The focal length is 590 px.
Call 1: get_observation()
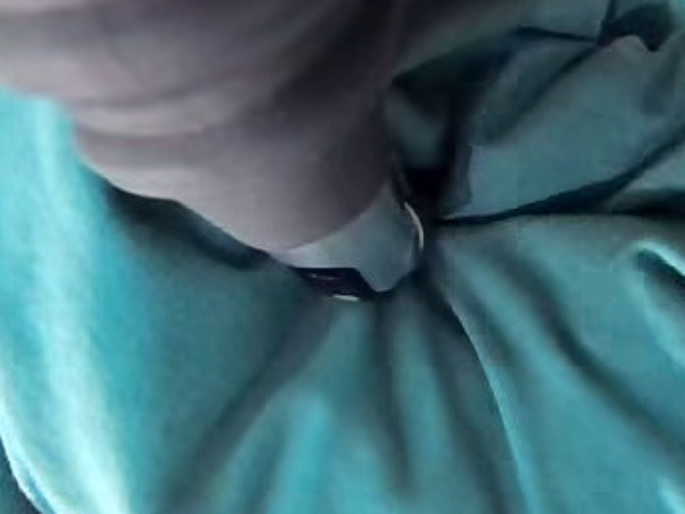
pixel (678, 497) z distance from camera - 8.4 centimeters
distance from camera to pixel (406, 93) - 9.0 centimeters
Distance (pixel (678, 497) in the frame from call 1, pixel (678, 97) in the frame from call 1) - 5.6 centimeters
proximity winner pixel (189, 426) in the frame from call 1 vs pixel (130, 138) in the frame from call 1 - pixel (130, 138) in the frame from call 1
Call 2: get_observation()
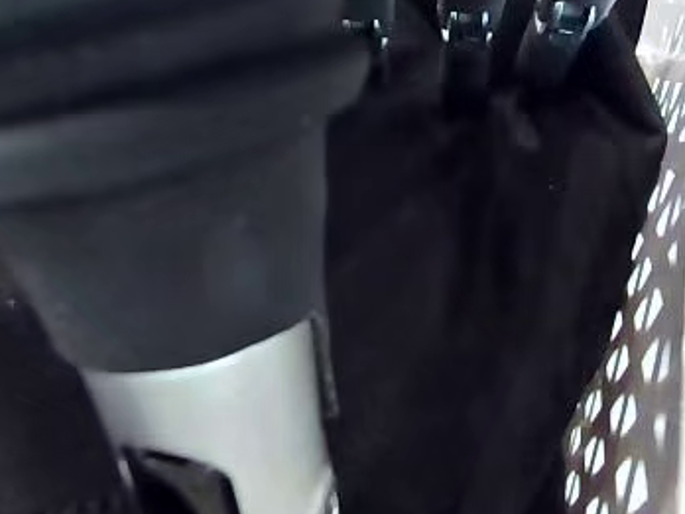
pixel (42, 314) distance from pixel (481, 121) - 11.5 centimeters
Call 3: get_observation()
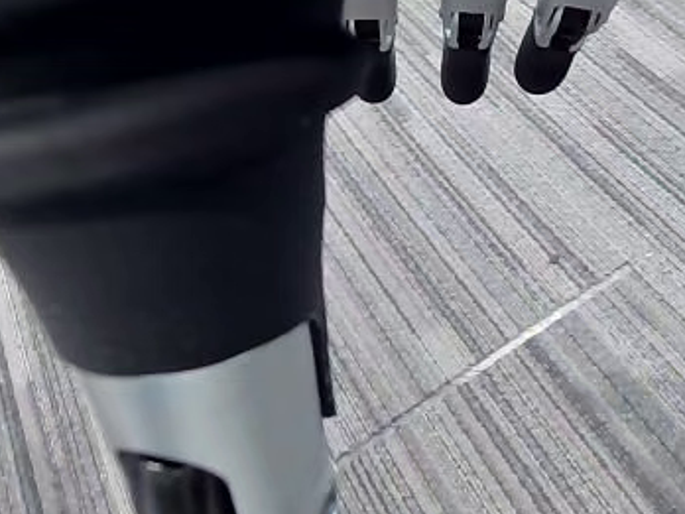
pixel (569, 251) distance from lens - 56.6 centimeters
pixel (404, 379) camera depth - 55.4 centimeters
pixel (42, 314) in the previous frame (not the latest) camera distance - 6.3 centimeters
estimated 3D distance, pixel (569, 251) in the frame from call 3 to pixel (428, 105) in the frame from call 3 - 24.8 centimeters
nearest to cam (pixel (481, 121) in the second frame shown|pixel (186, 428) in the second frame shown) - pixel (186, 428) in the second frame shown
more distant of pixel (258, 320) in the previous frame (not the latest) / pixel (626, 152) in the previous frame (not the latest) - pixel (626, 152) in the previous frame (not the latest)
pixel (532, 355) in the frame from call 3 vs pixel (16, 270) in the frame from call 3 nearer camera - pixel (16, 270) in the frame from call 3
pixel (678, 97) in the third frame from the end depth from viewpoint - 7.7 centimeters
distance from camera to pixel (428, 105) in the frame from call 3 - 69.7 centimeters
